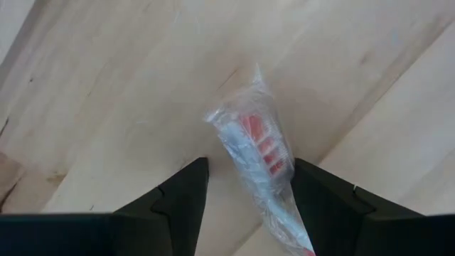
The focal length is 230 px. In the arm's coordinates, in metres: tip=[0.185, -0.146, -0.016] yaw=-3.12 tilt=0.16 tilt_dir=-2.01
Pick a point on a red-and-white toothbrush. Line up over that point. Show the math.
Red-and-white toothbrush: pixel (257, 160)
Going straight down, the gripper lands at: (250, 170)
Error right in the image ≈ 0.000 m
Error up in the image ≈ 0.009 m
Image right, in the arm's axes = (cos(yaw), sin(yaw)) = (cos(-3.12), sin(-3.12)) = (-1.000, -0.022)
Image up, in the arm's axes = (-sin(yaw), cos(yaw)) = (0.022, -1.000)
Move = error right * image right + error up * image up = 0.000 * (-1.000, -0.022) + 0.009 * (0.022, -1.000) = (0.000, -0.009) m
Target = tip + move = (0.185, -0.146) + (0.000, -0.009) = (0.185, -0.155) m
Length of the move = sqrt(0.000^2 + (-0.009)^2) = 0.009 m
Already lined up (within 0.02 m)? 0.009 < 0.02, so yes
